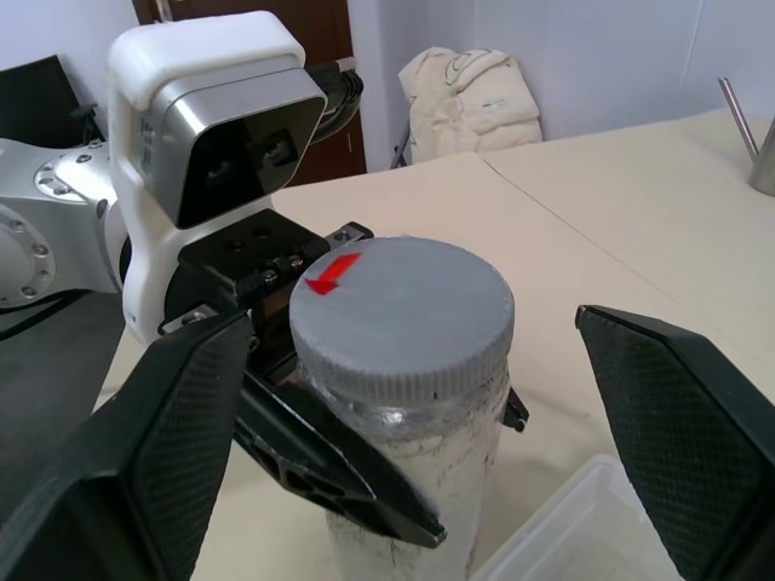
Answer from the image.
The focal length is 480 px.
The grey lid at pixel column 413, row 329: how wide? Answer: approximately 4.7 centimetres
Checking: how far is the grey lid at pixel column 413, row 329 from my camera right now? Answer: approximately 9.8 centimetres
